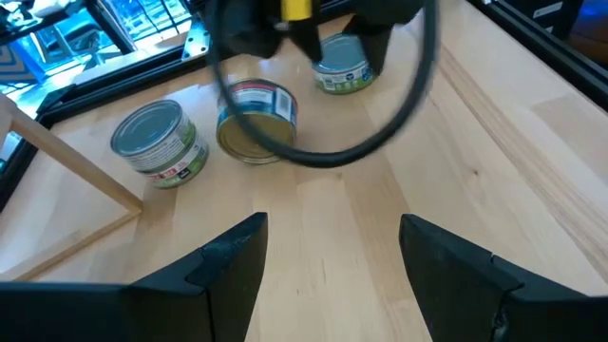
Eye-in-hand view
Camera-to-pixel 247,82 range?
293mm.
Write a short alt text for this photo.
A gripper's view of metal cans on a light wooden table, with a black cable looping overhead.
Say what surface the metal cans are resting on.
A light wooden tabletop
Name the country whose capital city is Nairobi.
Kenya
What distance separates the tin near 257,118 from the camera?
278mm.
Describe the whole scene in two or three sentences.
Three labelled metal cans sit on a light wooden tabletop, with one of them lying on its side. Dark gripper fingers reach in from the bottom of the view, and a blurry black cable loops down from the top. A thin wooden frame is at the left, and black framing runs along the edges of the table.
